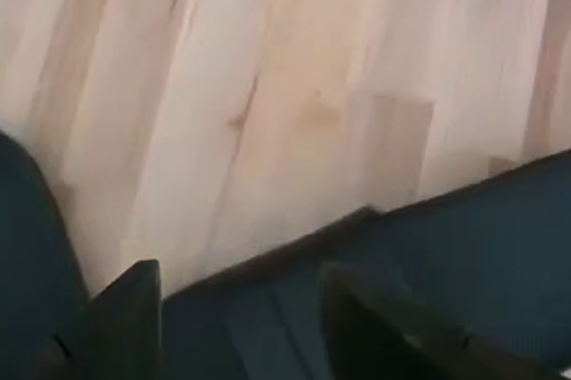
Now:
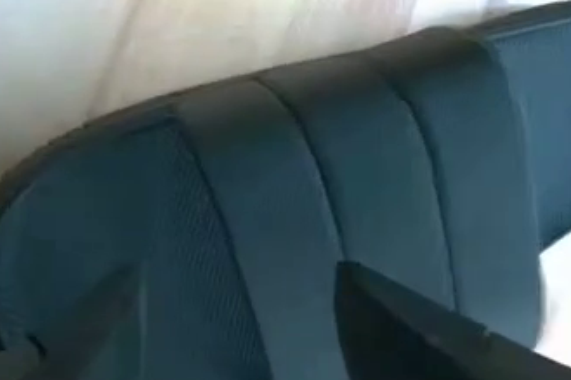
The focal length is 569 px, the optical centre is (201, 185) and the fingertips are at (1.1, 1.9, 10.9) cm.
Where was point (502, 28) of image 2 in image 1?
[485, 185]
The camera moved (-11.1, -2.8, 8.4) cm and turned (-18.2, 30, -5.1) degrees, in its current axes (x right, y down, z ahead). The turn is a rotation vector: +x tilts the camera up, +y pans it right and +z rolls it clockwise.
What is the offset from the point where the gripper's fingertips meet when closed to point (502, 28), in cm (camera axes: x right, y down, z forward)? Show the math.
In image 1: (485, 185)
Lens distortion: small
Corrected for the turn = (485, 185) rotated by (18.2, -30, 5.1) degrees = (176, 15)
Shift in x = 176 − 502 = -326 px
Pixels from centre = 176 − 201 = -25 px
Depth = (focal length × move right − pixels from centre × move ahead) / shift = (569 × (-11.1) − (-25) × 8.4) / (-326) = (-6315.9 − (-210)) / (-326) = -6105.9 / (-326) = 18.7 cm
Right of the camera = (x − centre x) × depth / focal length = (502 − 201) × 18.7 / 569 = 9.9 cm
Down from the camera = (y − centre y) × depth / focal length = (28 − 185) × 18.7 / 569 = -5.2 cm
From the fingertips = (right, down, depth) − fingertips = (9.9, -5.2, 18.7) − (1.1, 1.9, 10.9) = (8.8, -7.1, 7.8) cm
Between the fingers? no
